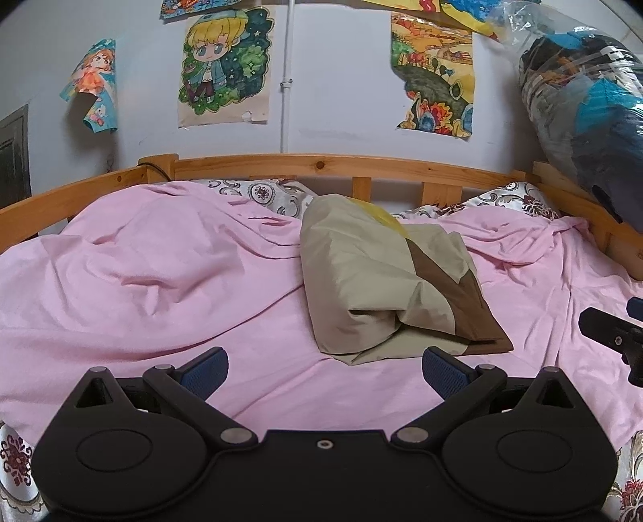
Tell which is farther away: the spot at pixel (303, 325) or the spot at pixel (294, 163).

the spot at pixel (294, 163)

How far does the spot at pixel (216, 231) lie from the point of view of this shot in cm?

~45.8 centimetres

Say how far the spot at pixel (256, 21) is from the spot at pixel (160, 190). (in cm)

~56.1 centimetres

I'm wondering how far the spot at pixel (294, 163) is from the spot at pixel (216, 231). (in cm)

~33.5 centimetres

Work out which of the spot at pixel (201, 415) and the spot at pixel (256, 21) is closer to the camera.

the spot at pixel (201, 415)

